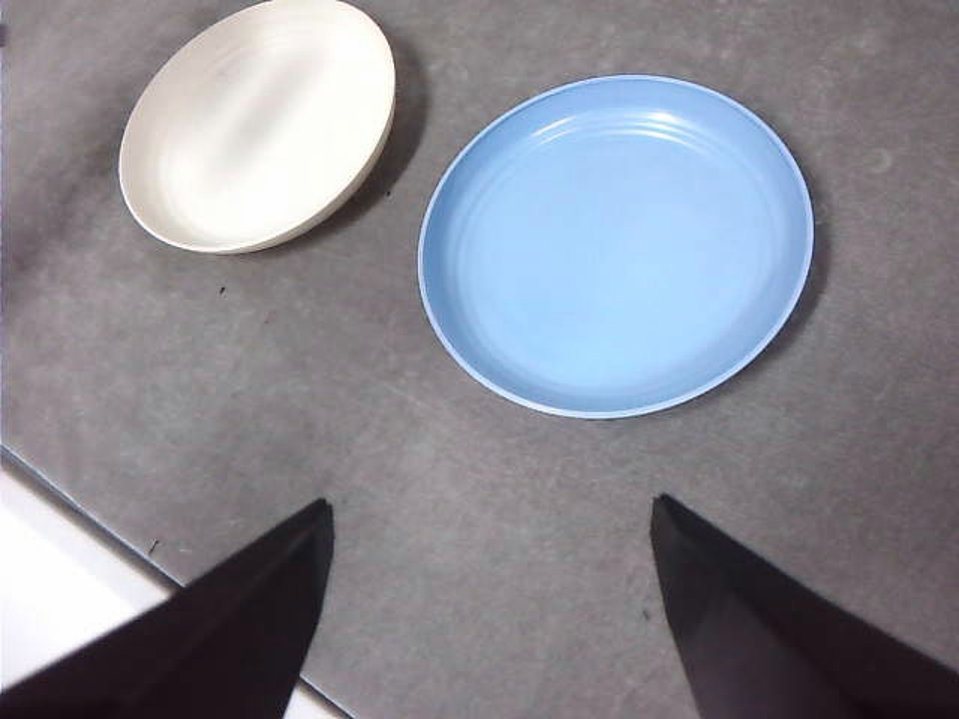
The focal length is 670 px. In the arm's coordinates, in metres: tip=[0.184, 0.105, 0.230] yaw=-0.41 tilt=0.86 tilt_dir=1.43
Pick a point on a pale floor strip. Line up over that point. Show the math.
Pale floor strip: at (60, 592)
Where the gripper would land: (627, 616)
Error right in the picture ~ -0.314 m
Error up in the picture ~ 0.016 m
Picture right, in the arm's axes = (cos(yaw), sin(yaw)) = (cos(-0.41), sin(-0.41)) = (0.917, -0.399)
Picture up, in the arm's axes = (-sin(yaw), cos(yaw)) = (0.399, 0.917)
Move = error right * picture right + error up * picture up = -0.314 * (0.917, -0.399) + 0.016 * (0.399, 0.917) = (-0.282, 0.140) m
Goal = tip + move = (0.184, 0.105) + (-0.282, 0.140) = (-0.098, 0.245) m
Length of the move = sqrt((-0.282)**2 + 0.140**2) = 0.315 m
Lined up already (within 0.02 m)? 0.315 >= 0.02, so no
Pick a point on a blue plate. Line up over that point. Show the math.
Blue plate: at (618, 244)
Where the gripper would land: (627, 616)
Error right in the picture ~ 0.012 m
Error up in the picture ~ 0.188 m
Picture right, in the arm's axes = (cos(yaw), sin(yaw)) = (cos(-0.41), sin(-0.41)) = (0.917, -0.399)
Picture up, in the arm's axes = (-sin(yaw), cos(yaw)) = (0.399, 0.917)
Move = error right * picture right + error up * picture up = 0.012 * (0.917, -0.399) + 0.188 * (0.399, 0.917) = (0.086, 0.168) m
Goal = tip + move = (0.184, 0.105) + (0.086, 0.168) = (0.270, 0.273) m
Length of the move = sqrt(0.086**2 + 0.168**2) = 0.189 m
Lined up already (within 0.02 m)? 0.189 >= 0.02, so no
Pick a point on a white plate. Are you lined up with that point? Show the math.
White plate: at (258, 123)
Where the gripper would land: (627, 616)
Error right in the picture ~ -0.222 m
Error up in the picture ~ 0.321 m
Picture right, in the arm's axes = (cos(yaw), sin(yaw)) = (cos(-0.41), sin(-0.41)) = (0.917, -0.399)
Picture up, in the arm's axes = (-sin(yaw), cos(yaw)) = (0.399, 0.917)
Move = error right * picture right + error up * picture up = -0.222 * (0.917, -0.399) + 0.321 * (0.399, 0.917) = (-0.075, 0.383) m
Goal = tip + move = (0.184, 0.105) + (-0.075, 0.383) = (0.109, 0.488) m
Length of the move = sqrt((-0.075)**2 + 0.383**2) = 0.390 m
Lined up (within 0.02 m)? 0.390 >= 0.02, so no
